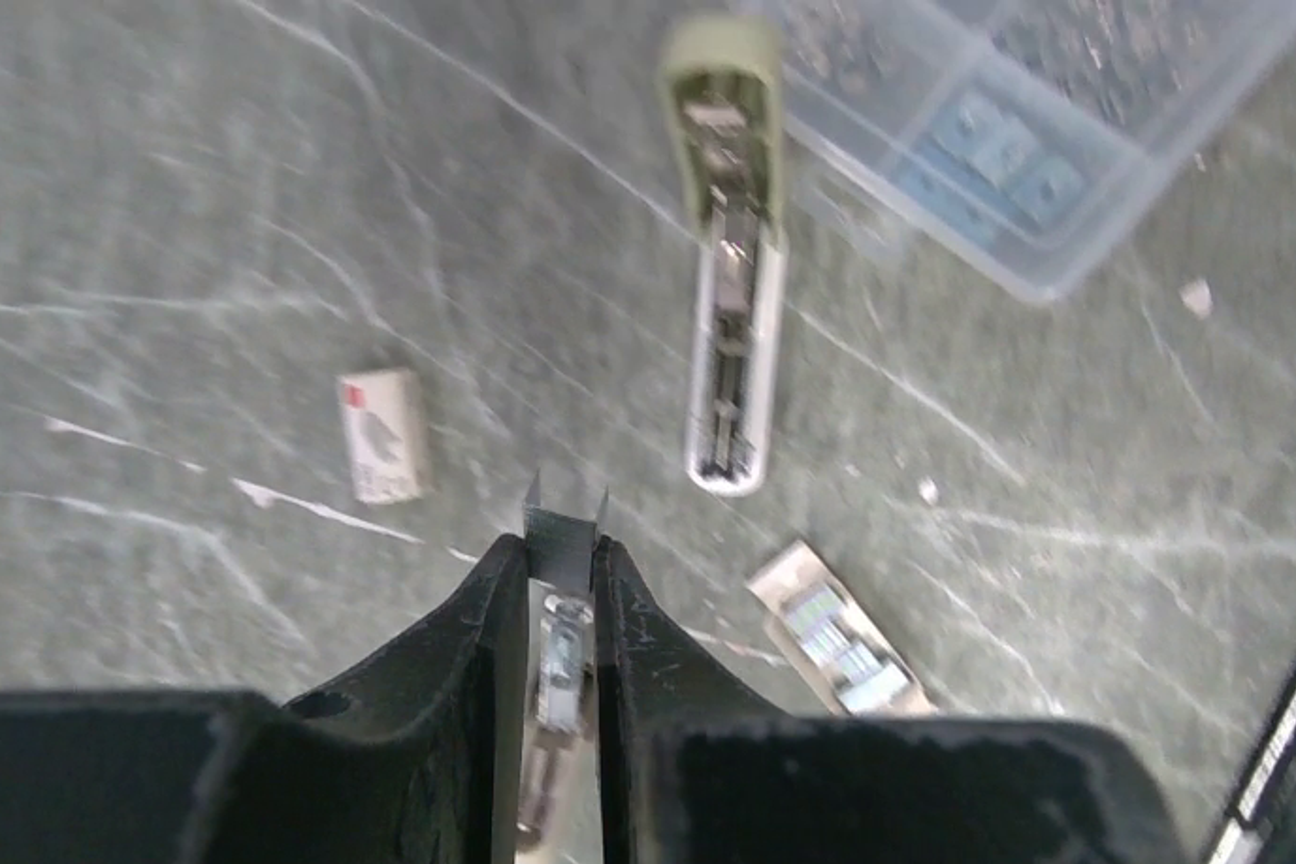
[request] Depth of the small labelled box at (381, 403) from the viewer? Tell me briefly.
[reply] Estimated at 33.7 centimeters.
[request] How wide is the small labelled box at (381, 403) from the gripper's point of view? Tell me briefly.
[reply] Somewhere near 3.4 centimeters.
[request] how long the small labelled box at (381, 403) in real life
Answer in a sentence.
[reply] I make the small labelled box at (381, 403) about 5.4 centimeters.
